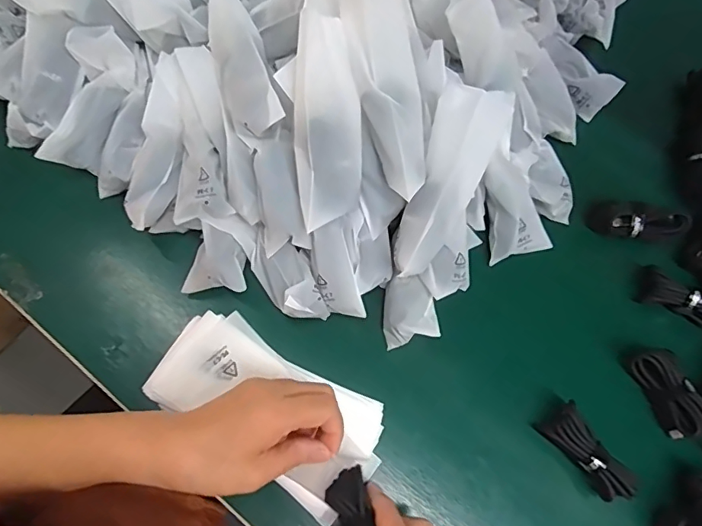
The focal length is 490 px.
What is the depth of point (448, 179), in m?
0.36
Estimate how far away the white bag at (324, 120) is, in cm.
36.6
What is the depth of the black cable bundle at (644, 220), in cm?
45.8
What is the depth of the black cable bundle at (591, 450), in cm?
38.4
